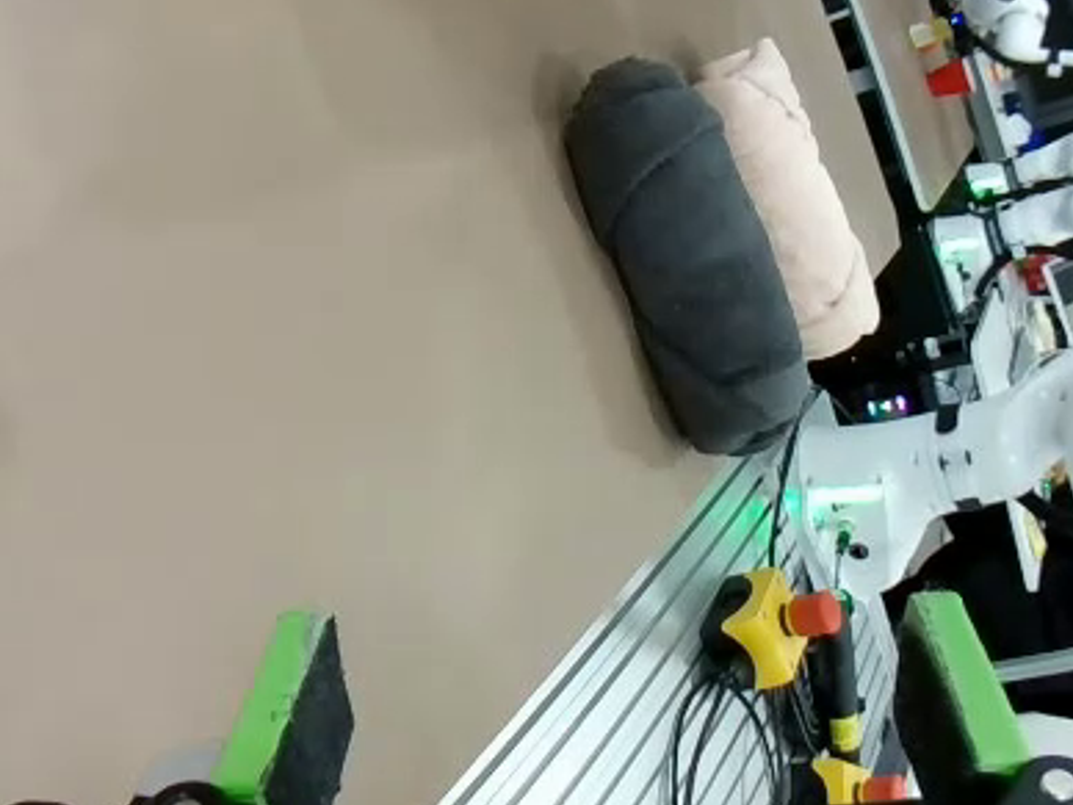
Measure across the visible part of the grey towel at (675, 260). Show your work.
Real size ≈ 7.8 cm
Edges: (620, 283), (761, 226)
Apparent size = √((761 − 620)² + (283 − 226)²) = 152 px
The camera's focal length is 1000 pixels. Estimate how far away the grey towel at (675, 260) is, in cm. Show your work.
Depth = focal length × real size ÷ apparent size = 1000 × 7.8 ÷ 152 = 51.3 cm
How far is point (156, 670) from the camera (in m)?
0.246
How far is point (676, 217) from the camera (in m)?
0.486
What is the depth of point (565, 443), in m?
0.445
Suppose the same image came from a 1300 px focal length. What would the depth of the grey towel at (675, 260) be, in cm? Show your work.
Depth = focal length × real size ÷ apparent size = 1300 × 7.8 ÷ 152 = 66.7 cm
